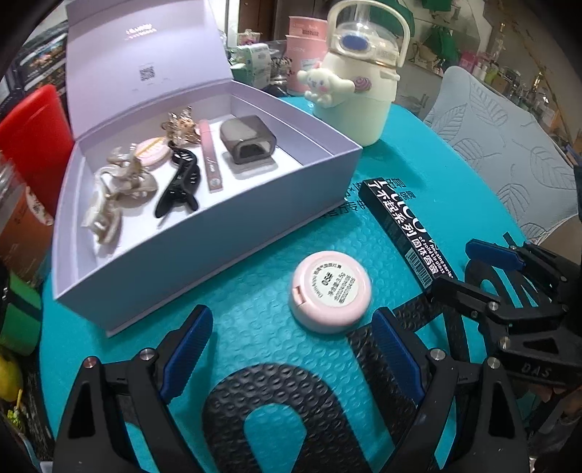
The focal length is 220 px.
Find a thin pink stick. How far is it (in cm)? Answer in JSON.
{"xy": [211, 160], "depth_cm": 18.9}
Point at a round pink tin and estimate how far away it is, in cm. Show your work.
Location: (330, 291)
Edge pixels: (290, 288), (371, 297)
Span in pixels = √((371 - 290)² + (297 - 288)²) = 81 px
Physical span ≈ 4.7 cm
Distance = focal length × physical span / span in pixels = 220 × 4.7 / 81 = 12.8 cm
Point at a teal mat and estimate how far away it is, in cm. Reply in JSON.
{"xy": [255, 328], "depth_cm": 12.6}
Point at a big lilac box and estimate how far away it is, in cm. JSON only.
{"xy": [204, 233], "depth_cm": 11.0}
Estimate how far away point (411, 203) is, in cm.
20.6
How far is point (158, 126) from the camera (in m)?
0.215
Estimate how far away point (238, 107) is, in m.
0.253
